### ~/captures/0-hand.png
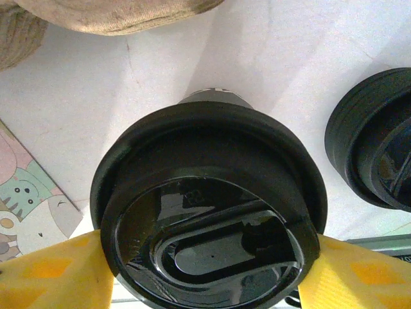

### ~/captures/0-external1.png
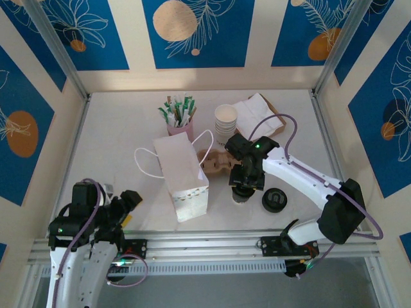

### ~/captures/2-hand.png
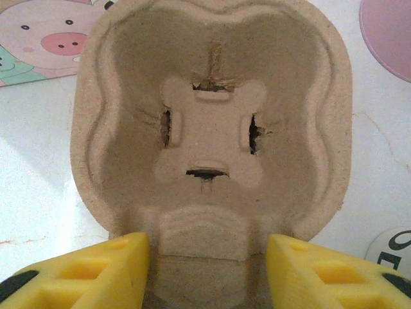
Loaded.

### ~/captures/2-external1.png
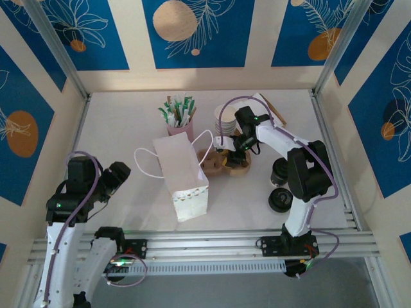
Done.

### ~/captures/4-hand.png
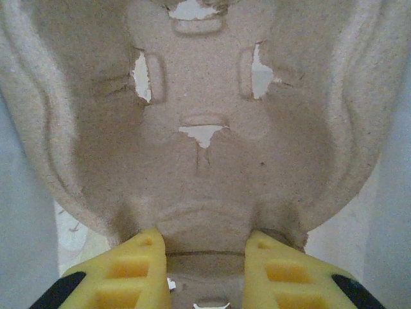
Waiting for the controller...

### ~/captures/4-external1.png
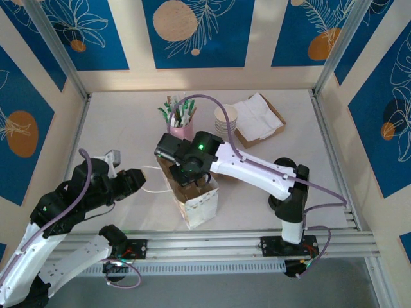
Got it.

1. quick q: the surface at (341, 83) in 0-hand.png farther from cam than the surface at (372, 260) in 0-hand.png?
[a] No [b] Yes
[b]
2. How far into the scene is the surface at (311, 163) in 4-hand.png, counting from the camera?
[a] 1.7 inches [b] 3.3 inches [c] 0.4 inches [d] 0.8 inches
[b]
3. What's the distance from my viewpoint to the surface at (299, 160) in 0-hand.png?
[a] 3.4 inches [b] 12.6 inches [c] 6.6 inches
[a]
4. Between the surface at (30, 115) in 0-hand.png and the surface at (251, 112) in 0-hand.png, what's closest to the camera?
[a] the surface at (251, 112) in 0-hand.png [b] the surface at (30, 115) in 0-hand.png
[a]
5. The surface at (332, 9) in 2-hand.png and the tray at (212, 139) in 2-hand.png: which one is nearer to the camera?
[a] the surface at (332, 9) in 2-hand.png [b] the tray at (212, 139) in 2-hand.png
[b]
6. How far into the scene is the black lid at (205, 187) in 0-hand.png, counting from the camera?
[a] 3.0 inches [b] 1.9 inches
[a]
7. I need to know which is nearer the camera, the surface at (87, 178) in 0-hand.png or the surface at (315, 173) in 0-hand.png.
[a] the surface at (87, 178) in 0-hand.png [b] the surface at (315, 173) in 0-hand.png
[b]
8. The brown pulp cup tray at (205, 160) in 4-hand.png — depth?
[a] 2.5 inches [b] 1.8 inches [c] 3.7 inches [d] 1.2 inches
[c]
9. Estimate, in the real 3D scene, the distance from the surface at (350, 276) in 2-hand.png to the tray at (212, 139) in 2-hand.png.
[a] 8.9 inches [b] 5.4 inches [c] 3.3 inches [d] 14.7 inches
[c]
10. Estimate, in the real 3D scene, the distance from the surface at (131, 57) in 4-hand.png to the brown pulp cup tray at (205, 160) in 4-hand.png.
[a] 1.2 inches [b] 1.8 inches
[b]
